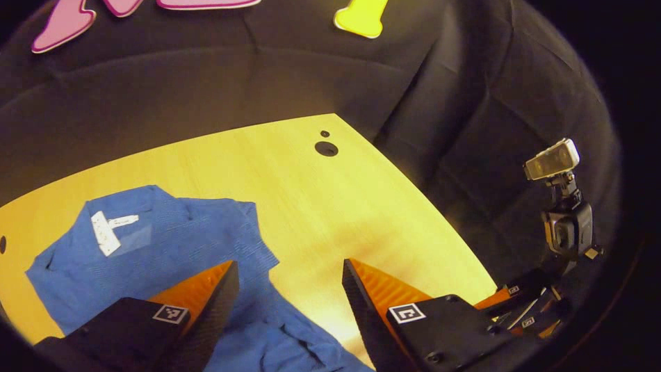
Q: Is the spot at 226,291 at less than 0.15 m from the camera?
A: Yes
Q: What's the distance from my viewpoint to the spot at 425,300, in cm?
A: About 8.3 cm
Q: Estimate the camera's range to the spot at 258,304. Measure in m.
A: About 0.236 m
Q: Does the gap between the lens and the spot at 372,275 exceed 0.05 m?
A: Yes
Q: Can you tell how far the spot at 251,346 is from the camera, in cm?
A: About 18.4 cm
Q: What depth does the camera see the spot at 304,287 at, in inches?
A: About 11.4 in
